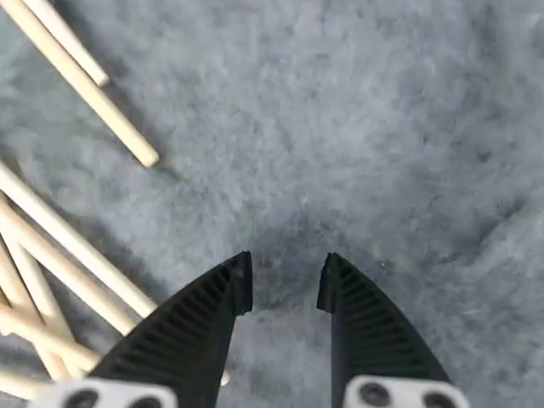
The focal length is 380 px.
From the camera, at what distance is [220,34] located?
12.6cm

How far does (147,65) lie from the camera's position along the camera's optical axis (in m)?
0.125

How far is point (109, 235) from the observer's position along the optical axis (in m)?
0.128

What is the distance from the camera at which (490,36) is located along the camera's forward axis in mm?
133

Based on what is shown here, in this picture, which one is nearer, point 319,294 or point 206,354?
point 206,354

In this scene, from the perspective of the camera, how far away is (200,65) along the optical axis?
126 mm

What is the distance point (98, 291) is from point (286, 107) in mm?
88

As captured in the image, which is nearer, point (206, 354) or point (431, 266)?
point (206, 354)

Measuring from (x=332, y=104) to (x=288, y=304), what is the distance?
0.234ft

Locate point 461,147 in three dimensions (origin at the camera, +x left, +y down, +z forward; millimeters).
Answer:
(-64, -20, 136)

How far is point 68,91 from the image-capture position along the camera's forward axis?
4.88 inches

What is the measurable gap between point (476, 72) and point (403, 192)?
0.159 ft

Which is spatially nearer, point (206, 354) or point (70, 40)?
point (206, 354)

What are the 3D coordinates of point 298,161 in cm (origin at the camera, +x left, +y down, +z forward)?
(-0.6, -1.5, 13.2)

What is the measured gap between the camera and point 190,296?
10.3 cm

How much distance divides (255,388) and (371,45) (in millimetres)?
125

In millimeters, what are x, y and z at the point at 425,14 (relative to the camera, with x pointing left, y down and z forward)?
(-49, -65, 131)

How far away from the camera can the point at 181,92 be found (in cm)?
12.7

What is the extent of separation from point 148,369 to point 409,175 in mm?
102

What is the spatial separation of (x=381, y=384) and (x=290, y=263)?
64 mm

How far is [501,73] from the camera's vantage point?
0.134 metres
